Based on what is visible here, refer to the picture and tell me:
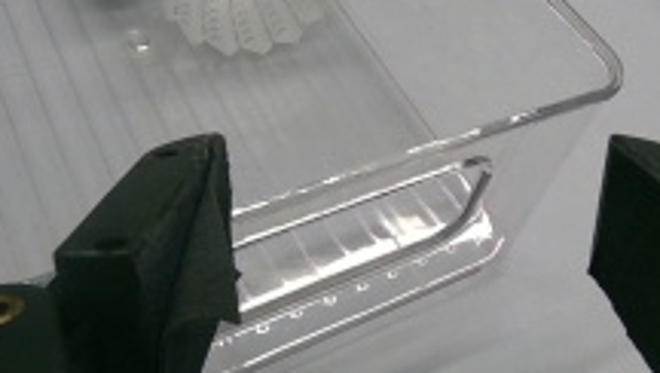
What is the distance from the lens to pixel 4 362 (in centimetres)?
6.7

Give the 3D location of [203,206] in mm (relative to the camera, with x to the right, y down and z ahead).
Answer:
(-18, 3, 97)

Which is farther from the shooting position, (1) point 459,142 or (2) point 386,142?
(2) point 386,142

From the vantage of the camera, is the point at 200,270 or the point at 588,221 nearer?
the point at 200,270

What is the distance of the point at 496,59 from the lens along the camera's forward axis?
25.8 centimetres

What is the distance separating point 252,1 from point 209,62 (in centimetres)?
2.9

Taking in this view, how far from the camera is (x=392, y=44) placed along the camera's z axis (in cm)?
25.5

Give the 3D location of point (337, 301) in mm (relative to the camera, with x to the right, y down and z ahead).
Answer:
(2, 33, 187)

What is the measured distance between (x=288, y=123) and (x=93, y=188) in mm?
64

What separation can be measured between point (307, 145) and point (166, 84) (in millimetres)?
52

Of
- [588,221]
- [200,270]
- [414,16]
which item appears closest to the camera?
[200,270]

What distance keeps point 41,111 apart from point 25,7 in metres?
0.050

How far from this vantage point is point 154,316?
0.080m

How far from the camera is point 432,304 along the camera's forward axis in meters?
0.190

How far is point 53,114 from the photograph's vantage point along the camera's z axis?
21.6cm

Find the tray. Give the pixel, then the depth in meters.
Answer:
[499, 90], 0.248 meters

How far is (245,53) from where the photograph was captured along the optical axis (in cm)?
24.2

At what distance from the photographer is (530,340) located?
0.612 ft
